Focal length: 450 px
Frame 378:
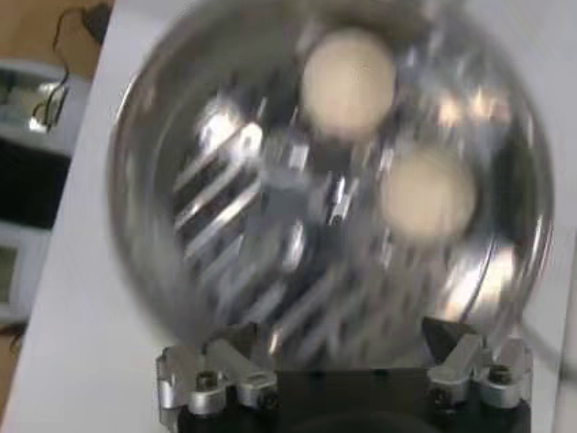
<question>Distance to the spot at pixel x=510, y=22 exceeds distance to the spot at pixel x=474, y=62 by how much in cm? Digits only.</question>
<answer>23.1</answer>
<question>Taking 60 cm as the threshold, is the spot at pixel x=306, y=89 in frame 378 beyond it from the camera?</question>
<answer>No</answer>
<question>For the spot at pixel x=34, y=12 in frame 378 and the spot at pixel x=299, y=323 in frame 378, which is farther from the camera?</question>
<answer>spot at pixel x=34, y=12 in frame 378</answer>
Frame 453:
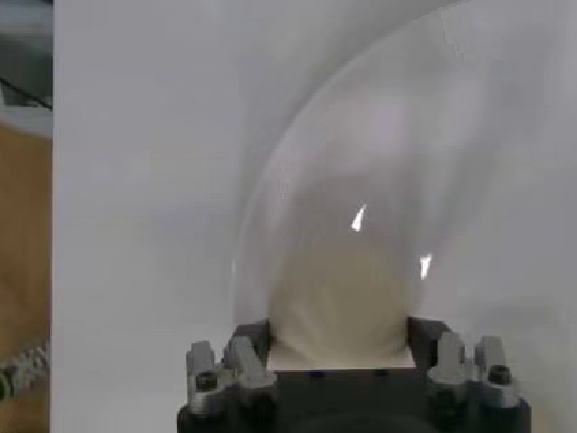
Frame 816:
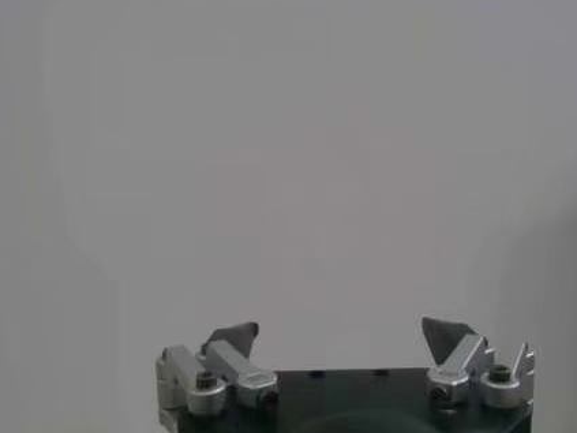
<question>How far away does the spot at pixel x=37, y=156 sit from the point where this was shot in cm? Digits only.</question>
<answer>62.8</answer>
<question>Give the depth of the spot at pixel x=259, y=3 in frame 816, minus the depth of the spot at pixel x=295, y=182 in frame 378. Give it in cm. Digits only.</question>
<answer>32.7</answer>
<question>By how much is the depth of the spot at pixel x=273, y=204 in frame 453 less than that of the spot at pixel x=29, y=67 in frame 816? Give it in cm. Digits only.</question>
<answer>41.5</answer>
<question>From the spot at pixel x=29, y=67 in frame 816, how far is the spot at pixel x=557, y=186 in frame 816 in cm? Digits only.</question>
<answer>77.4</answer>
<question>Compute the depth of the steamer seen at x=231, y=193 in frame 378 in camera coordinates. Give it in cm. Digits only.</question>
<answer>35.8</answer>
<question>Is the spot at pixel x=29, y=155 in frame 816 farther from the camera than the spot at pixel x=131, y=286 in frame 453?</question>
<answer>Yes</answer>
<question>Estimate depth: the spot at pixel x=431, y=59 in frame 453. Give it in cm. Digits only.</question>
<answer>22.3</answer>
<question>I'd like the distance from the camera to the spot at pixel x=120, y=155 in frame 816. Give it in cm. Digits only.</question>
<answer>63.2</answer>
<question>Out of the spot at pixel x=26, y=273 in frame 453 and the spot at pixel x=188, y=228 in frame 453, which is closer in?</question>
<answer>spot at pixel x=188, y=228 in frame 453</answer>
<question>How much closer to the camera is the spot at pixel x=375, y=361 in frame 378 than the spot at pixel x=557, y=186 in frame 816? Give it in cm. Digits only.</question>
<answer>30.9</answer>
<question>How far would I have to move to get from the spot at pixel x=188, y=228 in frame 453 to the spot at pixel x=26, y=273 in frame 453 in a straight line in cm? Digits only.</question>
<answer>105.8</answer>
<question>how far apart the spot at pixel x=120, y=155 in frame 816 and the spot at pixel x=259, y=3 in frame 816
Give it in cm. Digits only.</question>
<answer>30.1</answer>
